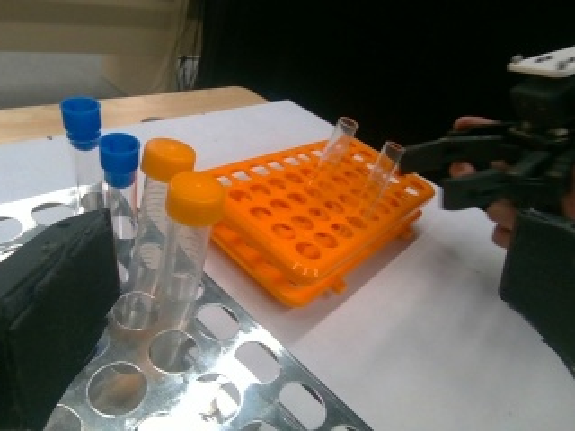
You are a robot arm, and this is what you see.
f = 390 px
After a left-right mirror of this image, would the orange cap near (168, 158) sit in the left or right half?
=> right
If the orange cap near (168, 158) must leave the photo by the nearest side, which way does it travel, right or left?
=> left
